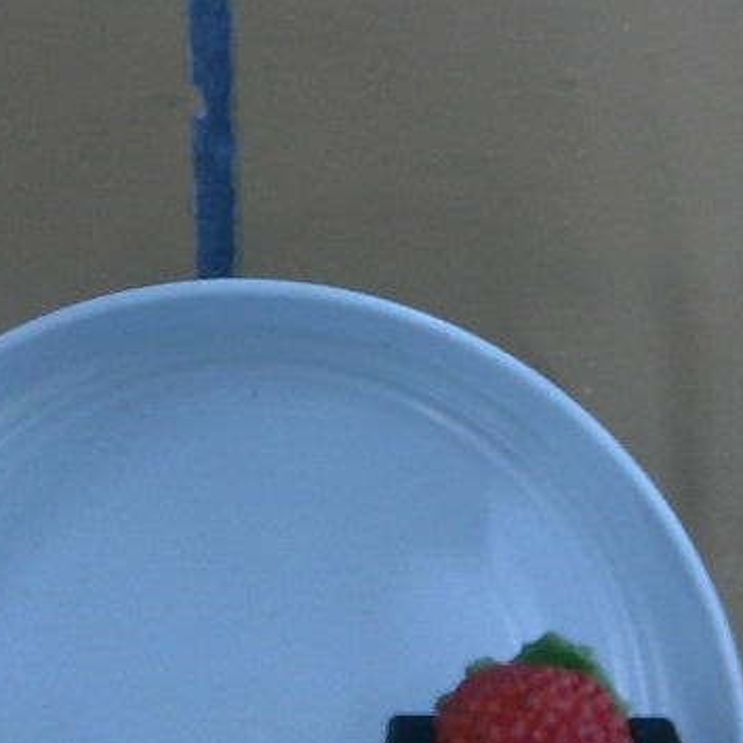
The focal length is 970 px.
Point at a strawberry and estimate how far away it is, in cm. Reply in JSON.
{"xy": [541, 704], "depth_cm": 13.9}
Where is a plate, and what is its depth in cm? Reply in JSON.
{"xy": [215, 514], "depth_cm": 21.4}
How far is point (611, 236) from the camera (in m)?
0.219
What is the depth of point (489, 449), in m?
0.212
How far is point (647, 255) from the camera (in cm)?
21.9
